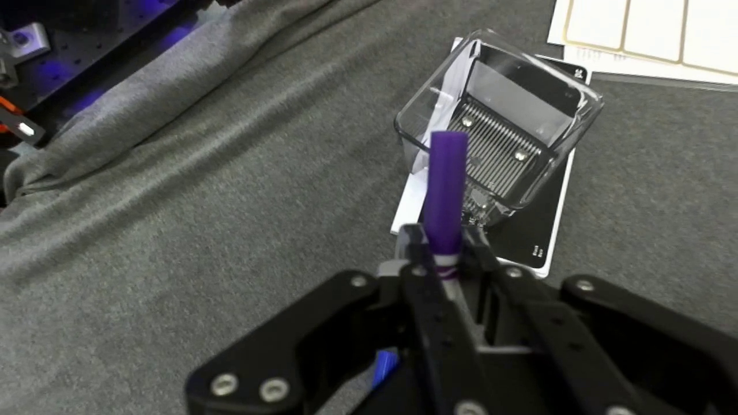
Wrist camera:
**Tell me which of the gray cloth and the purple marker at (447, 168) sits nearer to the lens.**
The purple marker.

**Please work out how wide the purple marker at (447, 168) is. Measure in centimeters.**
1.4 cm.

**How long is the purple marker at (447, 168), measured along its longest visible side? Measure in centimeters.**
5.0 cm.

**distance the purple marker at (447, 168) and the gray cloth at (211, 189)
Measure in centimeters.**
27.7 cm.

